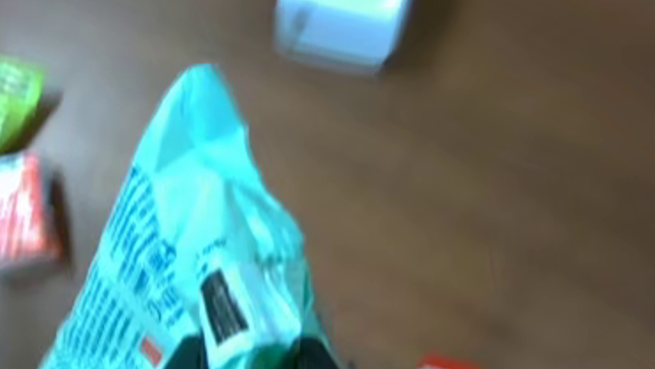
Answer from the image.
> Would you say pixel column 627, row 279 is behind pixel column 237, row 179, depth-wise, from the camera's view?
Yes
> Pixel column 69, row 232 — depth? Use meters. Reply in plain English.
I'd say 0.393m.
> How far away from the viewer does pixel column 371, row 36 sit? Use meters. Reply in plain English.
It's 0.422m away.
> From this vantage point, how far off is pixel column 193, row 278? Use meters. Reply in plain English.
I'd estimate 0.095m.
> Now determine: pixel column 150, row 283 or pixel column 548, row 260, which is farther from the camera? Reply in plain English.
Looks like pixel column 548, row 260.
> Give an estimate of the distance between pixel column 627, row 279 and pixel column 548, row 260. Use meters. Reply in plain English.
Around 0.052m.
